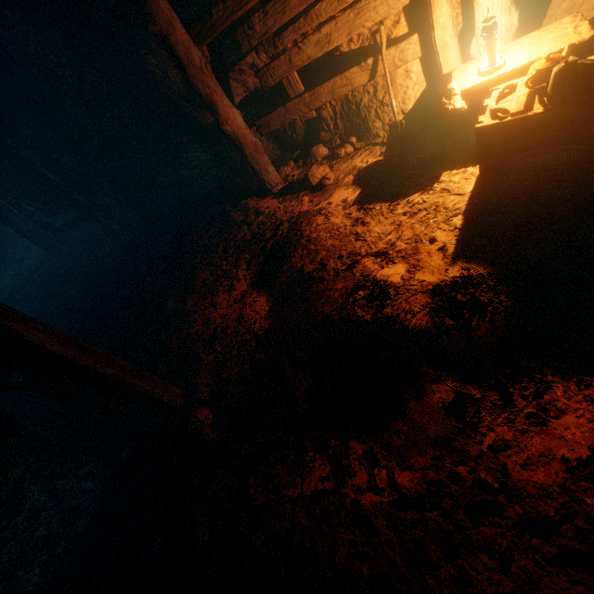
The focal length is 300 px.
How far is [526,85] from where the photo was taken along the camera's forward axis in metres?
2.50

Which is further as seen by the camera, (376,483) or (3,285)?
(3,285)

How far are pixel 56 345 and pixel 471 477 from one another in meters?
3.02

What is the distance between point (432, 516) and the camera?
1775 mm

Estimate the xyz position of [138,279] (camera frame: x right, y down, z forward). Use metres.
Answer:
(-3.16, -0.34, 5.94)

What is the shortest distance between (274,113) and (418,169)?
2.43 m

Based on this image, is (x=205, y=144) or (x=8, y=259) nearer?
(x=205, y=144)

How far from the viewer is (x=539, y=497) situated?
5.24 ft

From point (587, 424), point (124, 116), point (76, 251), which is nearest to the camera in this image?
point (587, 424)

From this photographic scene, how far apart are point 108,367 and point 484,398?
116 inches

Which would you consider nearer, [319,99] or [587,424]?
[587,424]

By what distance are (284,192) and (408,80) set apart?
235 cm

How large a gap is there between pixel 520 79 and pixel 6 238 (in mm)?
18013

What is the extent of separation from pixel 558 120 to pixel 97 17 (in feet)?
19.3

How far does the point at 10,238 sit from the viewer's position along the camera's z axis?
13164 mm

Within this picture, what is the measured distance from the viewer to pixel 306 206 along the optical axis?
4.57 meters

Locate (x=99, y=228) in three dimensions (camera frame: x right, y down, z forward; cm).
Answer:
(-637, -220, 959)

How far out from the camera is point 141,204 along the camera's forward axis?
23.6 feet

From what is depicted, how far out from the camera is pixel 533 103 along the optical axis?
249cm

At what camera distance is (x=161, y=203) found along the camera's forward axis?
23.7ft

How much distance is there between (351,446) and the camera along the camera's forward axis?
7.29ft

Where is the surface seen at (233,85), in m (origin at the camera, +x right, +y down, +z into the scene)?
(-1.07, -3.55, 4.99)

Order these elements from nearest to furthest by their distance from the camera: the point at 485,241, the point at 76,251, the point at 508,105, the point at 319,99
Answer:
1. the point at 485,241
2. the point at 508,105
3. the point at 319,99
4. the point at 76,251
